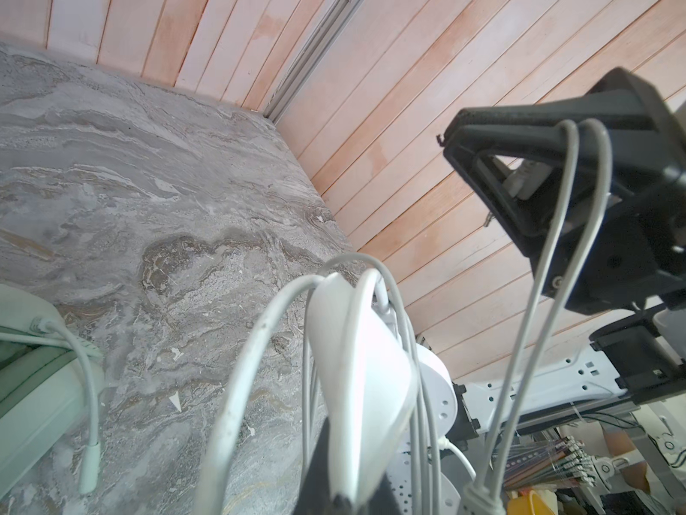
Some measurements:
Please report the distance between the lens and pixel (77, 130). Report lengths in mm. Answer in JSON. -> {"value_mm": 387}
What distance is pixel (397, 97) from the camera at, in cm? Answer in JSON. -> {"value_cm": 71.6}
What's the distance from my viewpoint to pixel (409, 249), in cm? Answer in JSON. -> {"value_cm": 77.8}
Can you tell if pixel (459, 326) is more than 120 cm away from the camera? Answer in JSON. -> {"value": false}
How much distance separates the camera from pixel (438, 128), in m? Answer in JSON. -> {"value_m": 0.693}
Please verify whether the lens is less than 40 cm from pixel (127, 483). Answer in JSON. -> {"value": true}
